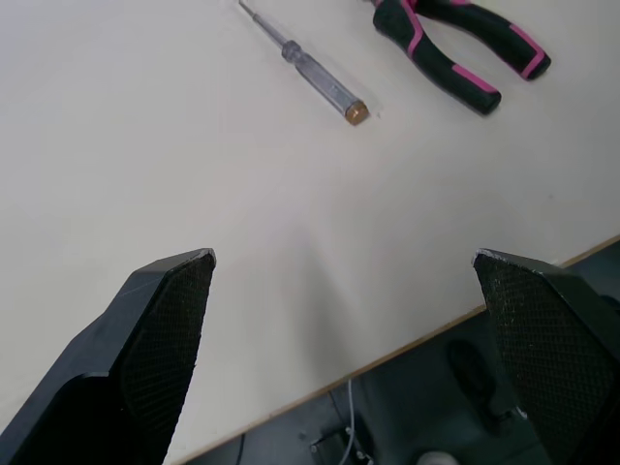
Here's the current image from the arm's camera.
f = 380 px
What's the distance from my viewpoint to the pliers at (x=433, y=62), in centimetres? 20.8cm
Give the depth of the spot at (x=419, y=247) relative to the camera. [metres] 0.182m
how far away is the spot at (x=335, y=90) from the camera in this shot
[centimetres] 21.0cm
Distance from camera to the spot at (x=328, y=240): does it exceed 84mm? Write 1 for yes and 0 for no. 1
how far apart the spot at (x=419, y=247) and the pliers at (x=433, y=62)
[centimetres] 10.4cm
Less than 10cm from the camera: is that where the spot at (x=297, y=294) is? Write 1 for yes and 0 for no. 0
